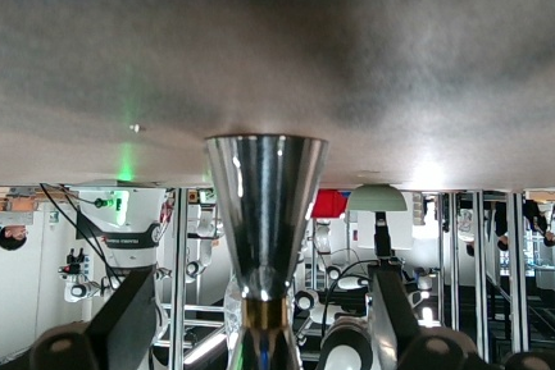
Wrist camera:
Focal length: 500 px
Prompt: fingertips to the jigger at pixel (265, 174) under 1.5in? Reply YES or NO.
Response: NO.

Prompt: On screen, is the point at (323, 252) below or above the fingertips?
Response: Above.

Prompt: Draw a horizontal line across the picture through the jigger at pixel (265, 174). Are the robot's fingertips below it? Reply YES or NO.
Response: YES.

